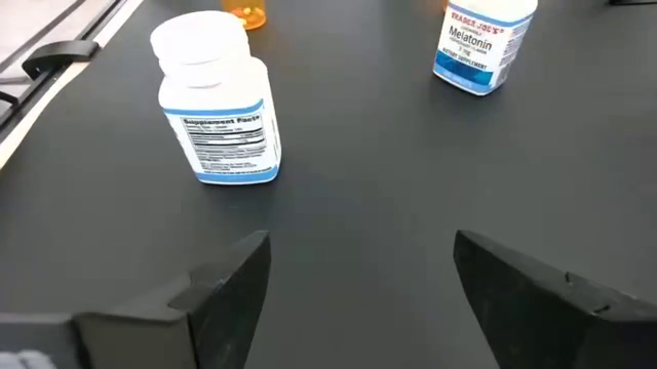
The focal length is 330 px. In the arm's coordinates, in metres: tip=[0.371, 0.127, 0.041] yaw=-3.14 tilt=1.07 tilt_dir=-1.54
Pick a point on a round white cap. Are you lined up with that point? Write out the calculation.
Round white cap: pixel (192, 40)
Spot straight below the gripper: (360, 305)
Offset right in the picture ≈ -0.068 m
Offset up in the picture ≈ 0.083 m
Picture right, in the arm's axes = (cos(yaw), sin(yaw)) = (cos(-3.14), sin(-3.14)) = (-1.000, -0.002)
Picture up, in the arm's axes = (-sin(yaw), cos(yaw)) = (0.002, -1.000)
Move = offset right × picture right + offset up × picture up = -0.068 × (-1.000, -0.002) + 0.083 × (0.002, -1.000) = (0.068, -0.083) m
Target = tip + move = (0.371, 0.127) + (0.068, -0.083) = (0.439, 0.044) m
Length of the move = √(0.068² + (-0.083)²) = 0.107 m
Lined up (within 0.02 m)? 0.107 ≥ 0.02, so no
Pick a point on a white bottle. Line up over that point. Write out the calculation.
White bottle: pixel (216, 91)
Spot straight below the gripper: (360, 305)
Offset right in the picture ≈ -0.060 m
Offset up in the picture ≈ 0.071 m
Picture right, in the arm's axes = (cos(yaw), sin(yaw)) = (cos(-3.14), sin(-3.14)) = (-1.000, -0.002)
Picture up, in the arm's axes = (-sin(yaw), cos(yaw)) = (0.002, -1.000)
Move = offset right × picture right + offset up × picture up = -0.060 × (-1.000, -0.002) + 0.071 × (0.002, -1.000) = (0.060, -0.071) m
Target = tip + move = (0.371, 0.127) + (0.060, -0.071) = (0.431, 0.056) m
Length of the move = √(0.060² + (-0.071)²) = 0.093 m
Lined up before the move (within 0.02 m)? 0.093 ≥ 0.02, so no
